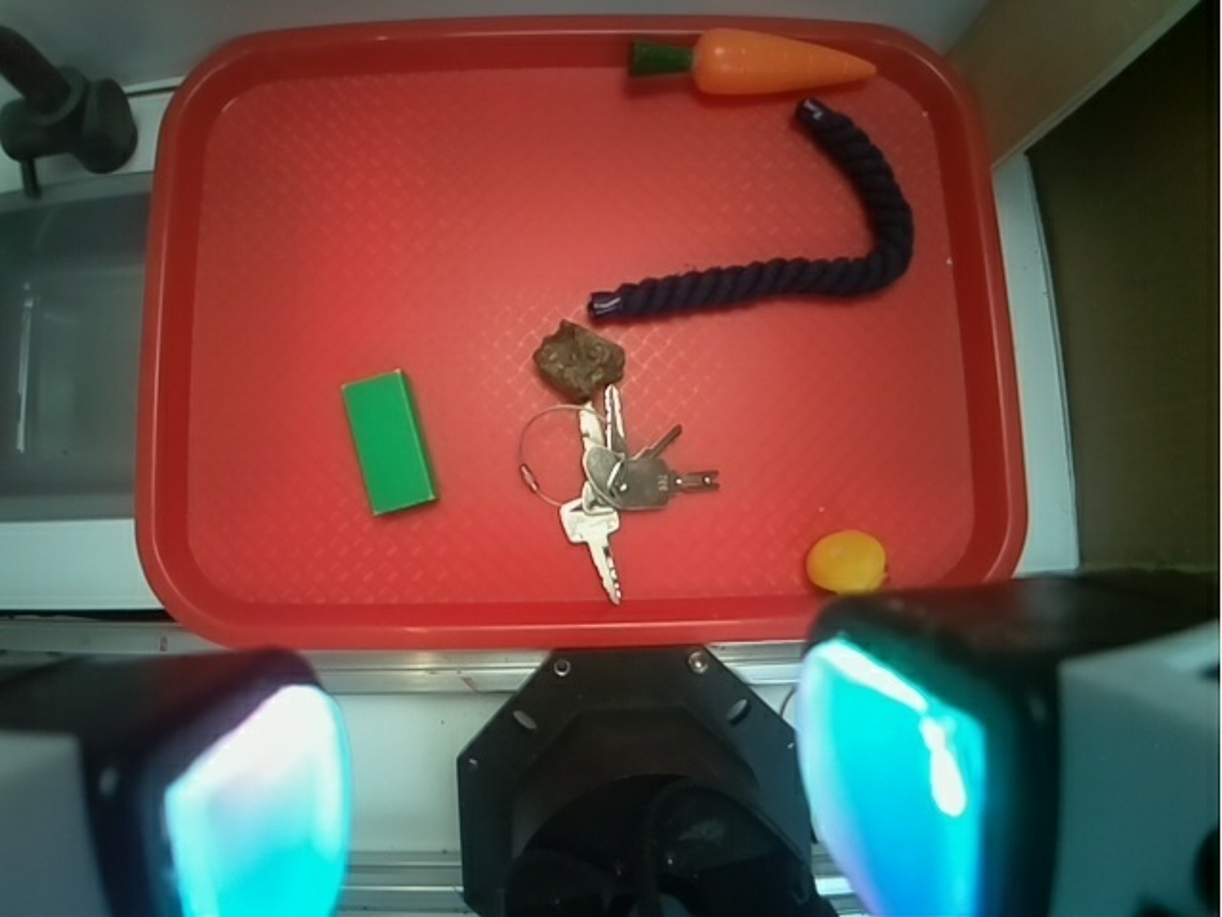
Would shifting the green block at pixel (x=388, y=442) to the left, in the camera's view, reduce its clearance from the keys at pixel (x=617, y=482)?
no

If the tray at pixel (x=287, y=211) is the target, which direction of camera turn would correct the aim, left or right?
left

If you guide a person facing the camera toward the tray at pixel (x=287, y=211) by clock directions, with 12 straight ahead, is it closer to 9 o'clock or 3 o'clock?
3 o'clock

